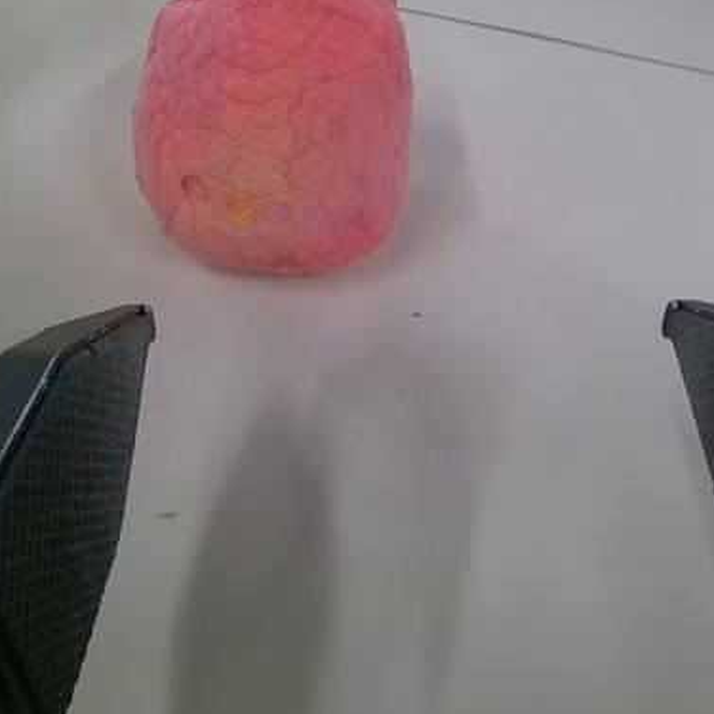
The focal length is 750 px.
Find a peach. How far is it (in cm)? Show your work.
Pixel: (277, 126)
Endpoints: (138, 99), (412, 99)
Size in pixels = 412 - 138 = 274 px
Physical size ≈ 5.4 cm
Distance from the camera = focal length · physical size / size in pixels = 750 · 5.4 / 274 = 14.8 cm
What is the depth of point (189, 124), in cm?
13.9
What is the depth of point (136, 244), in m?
0.162
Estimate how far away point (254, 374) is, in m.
0.146
